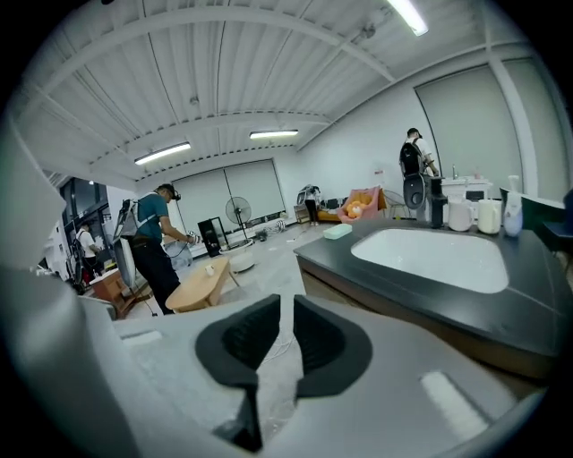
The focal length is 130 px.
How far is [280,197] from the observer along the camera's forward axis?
485.0 cm

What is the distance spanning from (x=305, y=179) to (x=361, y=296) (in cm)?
505.8

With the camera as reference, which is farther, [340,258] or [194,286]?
[194,286]

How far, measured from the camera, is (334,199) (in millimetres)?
3952

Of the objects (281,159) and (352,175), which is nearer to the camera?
(352,175)

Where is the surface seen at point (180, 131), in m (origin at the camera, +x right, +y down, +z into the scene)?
(-1.935, -1.749, 1.719)

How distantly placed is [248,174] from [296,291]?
4080 mm

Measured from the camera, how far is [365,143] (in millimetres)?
2538

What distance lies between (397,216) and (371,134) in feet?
6.21

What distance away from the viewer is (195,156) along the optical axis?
317.7 cm

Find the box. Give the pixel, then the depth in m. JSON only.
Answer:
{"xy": [337, 230], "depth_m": 0.575}

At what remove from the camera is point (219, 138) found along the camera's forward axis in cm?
274.1

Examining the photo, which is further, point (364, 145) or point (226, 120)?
point (364, 145)

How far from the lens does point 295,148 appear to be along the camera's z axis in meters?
4.73

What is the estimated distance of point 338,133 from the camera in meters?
3.04

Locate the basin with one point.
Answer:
(433,258)

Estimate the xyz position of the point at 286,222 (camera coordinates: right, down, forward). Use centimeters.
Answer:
(-3.7, -20.8, 485.8)

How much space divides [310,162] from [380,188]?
295.9cm

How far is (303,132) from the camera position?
3780mm
